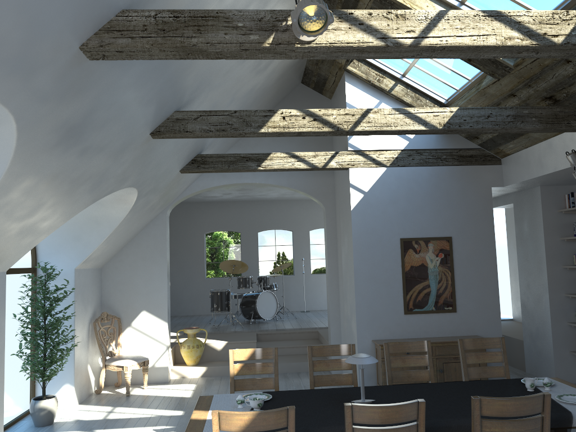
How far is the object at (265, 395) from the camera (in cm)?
393.4
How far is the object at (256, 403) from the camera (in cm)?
366.5
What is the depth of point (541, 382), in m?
4.107
